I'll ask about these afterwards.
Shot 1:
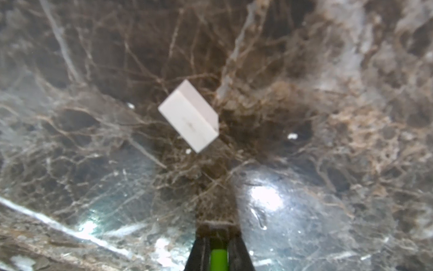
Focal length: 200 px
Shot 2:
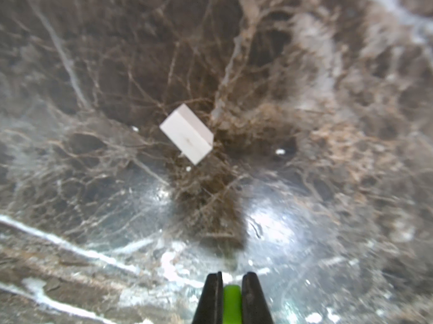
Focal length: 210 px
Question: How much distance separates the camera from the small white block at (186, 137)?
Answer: 2.7 in.

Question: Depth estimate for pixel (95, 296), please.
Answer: 4.6 in.

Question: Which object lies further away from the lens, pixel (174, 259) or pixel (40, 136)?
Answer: Pixel (174, 259).

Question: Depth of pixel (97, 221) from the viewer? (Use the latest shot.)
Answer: 3.9 in.

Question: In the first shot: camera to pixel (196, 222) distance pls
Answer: 3.6 in.

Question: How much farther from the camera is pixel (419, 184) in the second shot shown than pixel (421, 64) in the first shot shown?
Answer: 1.0 in.

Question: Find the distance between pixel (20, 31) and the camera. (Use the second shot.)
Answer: 2.9 in.

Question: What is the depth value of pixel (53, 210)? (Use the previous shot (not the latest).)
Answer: 3.5 in.

